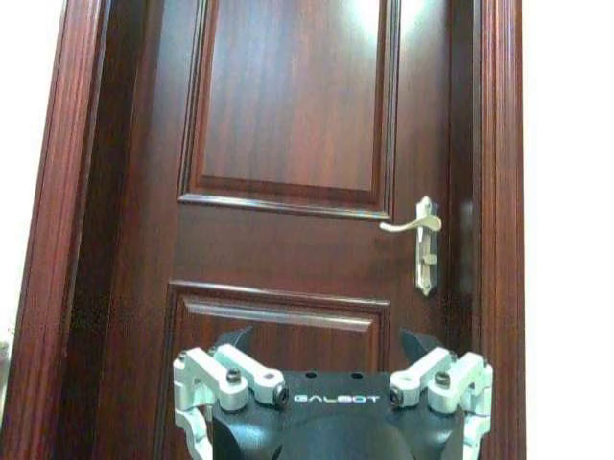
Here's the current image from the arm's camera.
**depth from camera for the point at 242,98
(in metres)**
about 0.684 m

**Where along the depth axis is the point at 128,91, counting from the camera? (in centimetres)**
about 64.9 cm

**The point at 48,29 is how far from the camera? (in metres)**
about 0.612 m

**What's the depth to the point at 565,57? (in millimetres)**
about 578 mm

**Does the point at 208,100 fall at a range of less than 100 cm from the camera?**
yep

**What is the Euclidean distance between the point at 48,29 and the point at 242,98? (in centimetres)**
about 38.0 cm

